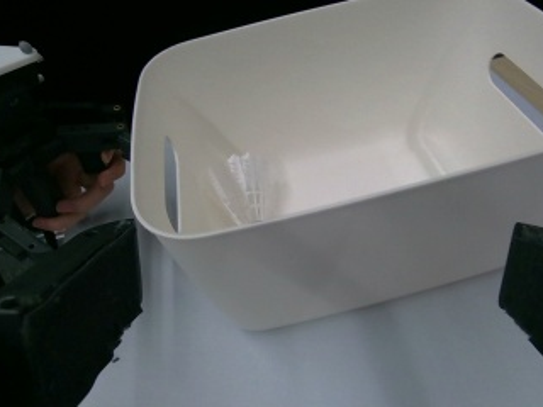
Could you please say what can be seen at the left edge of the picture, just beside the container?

A person's hand can be seen there, holding some dark equipment.

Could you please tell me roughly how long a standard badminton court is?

About 13.4 metres.

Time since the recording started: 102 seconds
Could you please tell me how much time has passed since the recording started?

102 seconds have passed since the recording started.

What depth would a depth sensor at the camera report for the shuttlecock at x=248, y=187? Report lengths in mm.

Roughly 323 millimetres

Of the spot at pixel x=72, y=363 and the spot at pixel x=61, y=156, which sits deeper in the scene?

The spot at pixel x=61, y=156

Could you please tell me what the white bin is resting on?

The white bin is resting on a pale, flat surface.

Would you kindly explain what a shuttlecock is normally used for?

A shuttlecock is normally hit back and forth with rackets in badminton.

